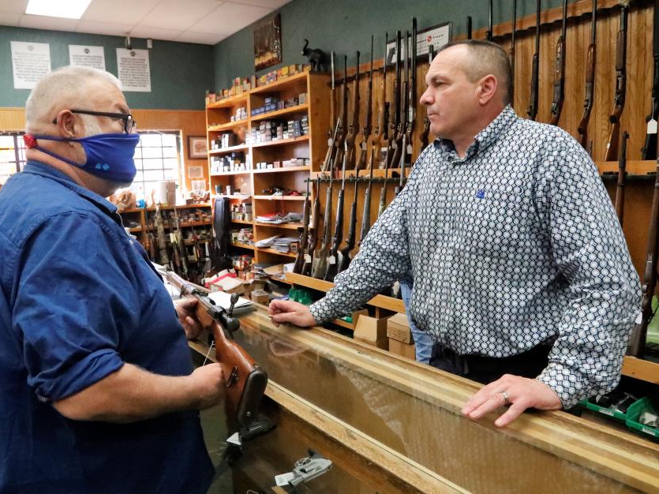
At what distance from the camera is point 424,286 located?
155 centimetres

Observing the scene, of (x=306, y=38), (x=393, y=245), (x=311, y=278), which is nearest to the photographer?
(x=393, y=245)

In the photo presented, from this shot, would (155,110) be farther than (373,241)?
Yes

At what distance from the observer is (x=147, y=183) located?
24.3 feet

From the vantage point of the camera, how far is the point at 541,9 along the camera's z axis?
331cm

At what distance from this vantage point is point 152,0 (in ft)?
18.1

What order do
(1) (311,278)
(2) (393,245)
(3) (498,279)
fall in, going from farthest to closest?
(1) (311,278) > (2) (393,245) > (3) (498,279)

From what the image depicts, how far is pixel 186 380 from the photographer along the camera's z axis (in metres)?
1.02

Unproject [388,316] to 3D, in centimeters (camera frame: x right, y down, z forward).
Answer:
(47, 55, 399)

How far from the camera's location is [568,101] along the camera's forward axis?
3.24 m

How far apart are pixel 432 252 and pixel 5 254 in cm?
110

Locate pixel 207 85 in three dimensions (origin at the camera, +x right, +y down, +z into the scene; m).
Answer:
(-1.86, -2.46, 7.59)

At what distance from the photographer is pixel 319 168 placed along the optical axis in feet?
16.4

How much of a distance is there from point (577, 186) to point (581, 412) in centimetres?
182

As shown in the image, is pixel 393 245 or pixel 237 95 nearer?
pixel 393 245

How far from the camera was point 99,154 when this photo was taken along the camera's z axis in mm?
1187

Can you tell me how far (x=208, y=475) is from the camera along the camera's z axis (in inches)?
50.8

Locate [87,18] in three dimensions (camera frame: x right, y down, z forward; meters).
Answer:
(-2.96, -2.79, 6.05)

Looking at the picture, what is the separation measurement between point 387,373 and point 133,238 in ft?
2.41

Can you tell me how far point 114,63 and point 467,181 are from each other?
681 centimetres

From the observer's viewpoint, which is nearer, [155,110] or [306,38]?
[306,38]

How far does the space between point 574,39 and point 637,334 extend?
1.89m

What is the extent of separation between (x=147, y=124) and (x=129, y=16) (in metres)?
1.50
